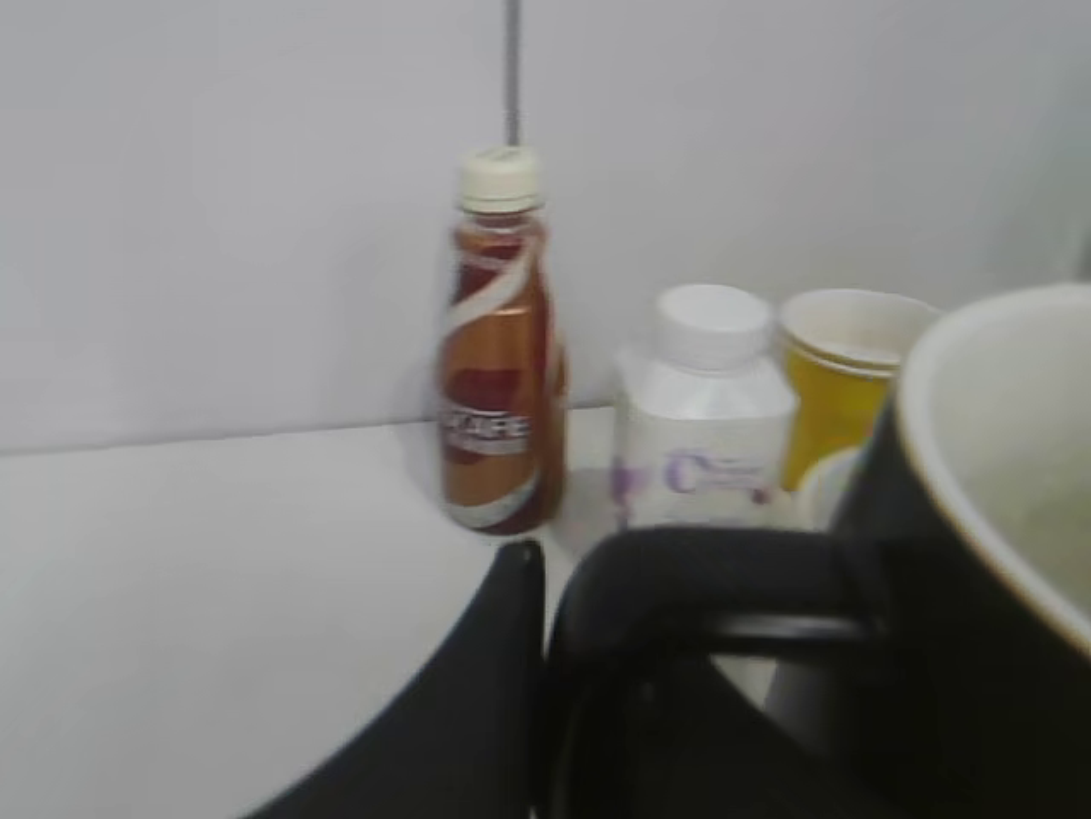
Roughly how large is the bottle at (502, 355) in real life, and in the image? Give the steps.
True span ≈ 16.0 cm
Edges: (502, 149), (502, 533)
Apparent span = 533 − 149 = 384 px
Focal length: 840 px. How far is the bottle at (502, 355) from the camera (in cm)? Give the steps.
Distance from the camera = focal length × true span / apparent span = 840 × 16.0 / 384 = 35.0 cm
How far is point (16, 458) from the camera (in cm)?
41.5
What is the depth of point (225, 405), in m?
0.423
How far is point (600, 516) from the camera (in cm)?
37.9
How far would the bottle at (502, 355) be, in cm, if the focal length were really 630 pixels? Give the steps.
Distance from the camera = focal length × true span / apparent span = 630 × 16.0 / 384 = 26.2 cm
